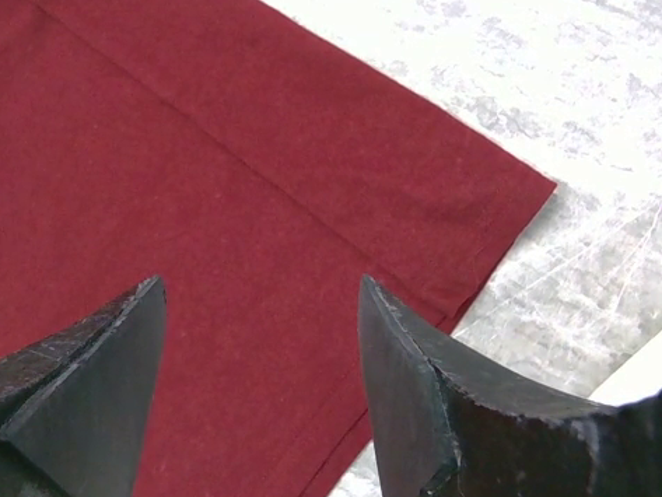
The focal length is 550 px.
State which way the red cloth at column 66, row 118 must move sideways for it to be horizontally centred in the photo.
right
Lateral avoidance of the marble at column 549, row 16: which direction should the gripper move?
left
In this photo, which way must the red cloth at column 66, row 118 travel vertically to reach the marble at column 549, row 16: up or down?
up
